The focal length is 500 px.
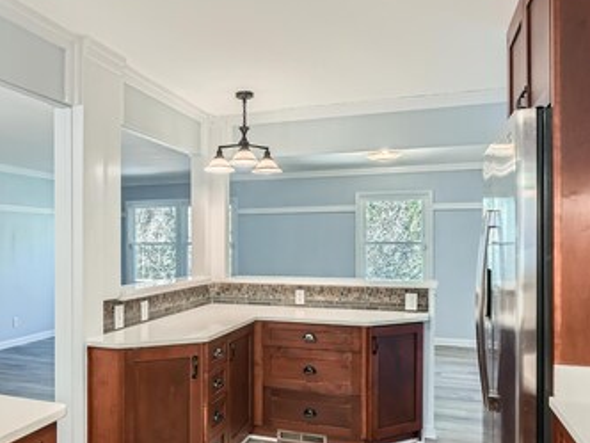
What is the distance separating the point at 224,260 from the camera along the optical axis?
4.40 m

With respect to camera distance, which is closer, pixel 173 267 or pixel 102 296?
pixel 102 296

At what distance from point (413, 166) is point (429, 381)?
3844 millimetres

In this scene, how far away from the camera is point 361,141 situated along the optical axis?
415 cm

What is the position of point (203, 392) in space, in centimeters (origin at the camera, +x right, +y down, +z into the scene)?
(-55, 100, 287)

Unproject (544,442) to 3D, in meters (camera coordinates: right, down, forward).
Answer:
(0.83, 0.75, 1.82)

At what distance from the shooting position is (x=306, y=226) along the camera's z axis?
7688mm

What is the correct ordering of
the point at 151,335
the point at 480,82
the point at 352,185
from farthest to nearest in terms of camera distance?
the point at 352,185
the point at 480,82
the point at 151,335

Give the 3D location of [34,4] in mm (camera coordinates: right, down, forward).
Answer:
(-1234, -1022, 2254)

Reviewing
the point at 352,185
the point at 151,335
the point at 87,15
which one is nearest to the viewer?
the point at 87,15

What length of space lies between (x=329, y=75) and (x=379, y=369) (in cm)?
202

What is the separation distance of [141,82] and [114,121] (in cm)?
48

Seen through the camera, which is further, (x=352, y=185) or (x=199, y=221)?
(x=352, y=185)

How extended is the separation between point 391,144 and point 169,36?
6.70ft

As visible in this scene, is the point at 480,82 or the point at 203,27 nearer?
the point at 203,27

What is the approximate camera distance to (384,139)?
411cm

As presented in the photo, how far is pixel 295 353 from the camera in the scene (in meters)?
3.61

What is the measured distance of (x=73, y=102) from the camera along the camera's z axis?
2651 millimetres

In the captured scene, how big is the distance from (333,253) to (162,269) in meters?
3.00

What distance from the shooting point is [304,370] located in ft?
11.8

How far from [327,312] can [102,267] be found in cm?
184

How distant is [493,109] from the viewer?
396cm

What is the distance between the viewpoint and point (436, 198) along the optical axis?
7264mm
